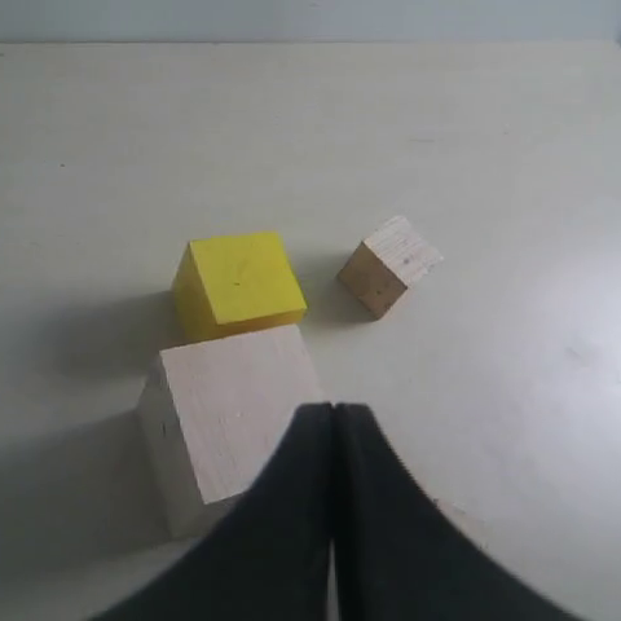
Prompt: Along whichever side is longest, how long is the small cube at (393, 258)?
Response: 6.6 cm

